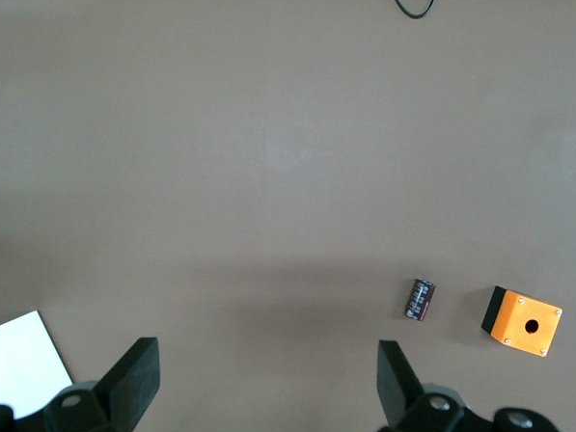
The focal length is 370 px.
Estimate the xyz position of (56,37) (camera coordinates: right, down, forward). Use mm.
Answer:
(-367, -284, 593)

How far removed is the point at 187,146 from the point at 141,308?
27.8cm

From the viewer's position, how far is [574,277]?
604 mm

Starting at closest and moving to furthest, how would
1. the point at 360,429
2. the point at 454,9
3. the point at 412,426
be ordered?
the point at 412,426 < the point at 454,9 < the point at 360,429

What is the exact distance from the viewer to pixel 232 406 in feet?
2.076

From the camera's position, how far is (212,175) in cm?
60.4

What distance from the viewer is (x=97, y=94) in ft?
1.965

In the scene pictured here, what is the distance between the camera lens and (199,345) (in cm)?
62.6

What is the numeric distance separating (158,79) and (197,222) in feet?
0.773

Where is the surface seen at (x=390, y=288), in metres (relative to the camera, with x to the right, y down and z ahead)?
(0.169, 0.120, 0.612)

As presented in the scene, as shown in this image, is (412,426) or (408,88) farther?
(408,88)

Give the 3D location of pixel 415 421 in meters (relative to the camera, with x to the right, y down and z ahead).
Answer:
(0.033, 0.054, 0.096)

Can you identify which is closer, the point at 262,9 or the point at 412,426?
the point at 412,426

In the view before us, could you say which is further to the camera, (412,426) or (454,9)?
(454,9)

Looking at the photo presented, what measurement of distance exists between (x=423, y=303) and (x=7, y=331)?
628 mm

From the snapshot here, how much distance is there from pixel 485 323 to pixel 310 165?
392mm

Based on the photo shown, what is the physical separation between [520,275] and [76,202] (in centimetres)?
73.9

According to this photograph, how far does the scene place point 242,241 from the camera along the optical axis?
611mm

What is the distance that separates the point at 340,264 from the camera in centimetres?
61.1

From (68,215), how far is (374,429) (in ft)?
2.048

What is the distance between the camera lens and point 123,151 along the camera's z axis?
0.605 m

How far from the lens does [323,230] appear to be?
0.607m

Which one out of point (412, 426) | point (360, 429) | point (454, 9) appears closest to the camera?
point (412, 426)
